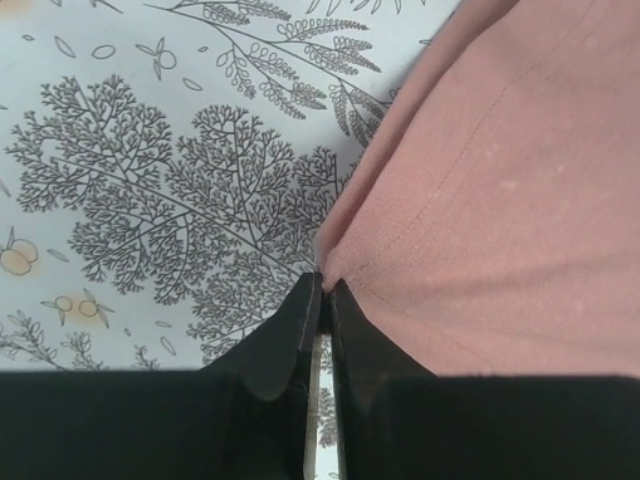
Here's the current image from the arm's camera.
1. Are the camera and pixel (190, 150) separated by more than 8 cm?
Yes
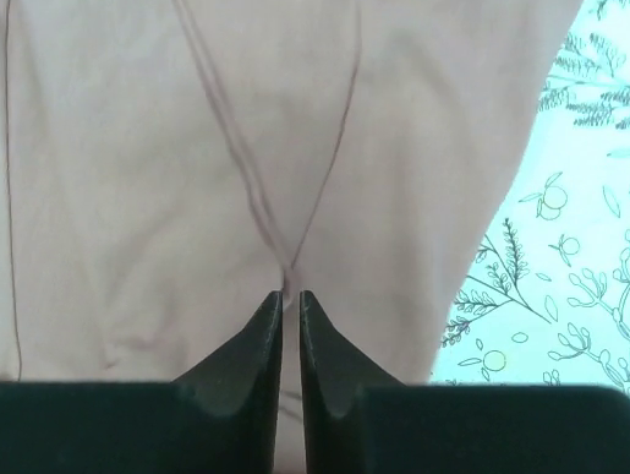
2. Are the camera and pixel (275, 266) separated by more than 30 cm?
No
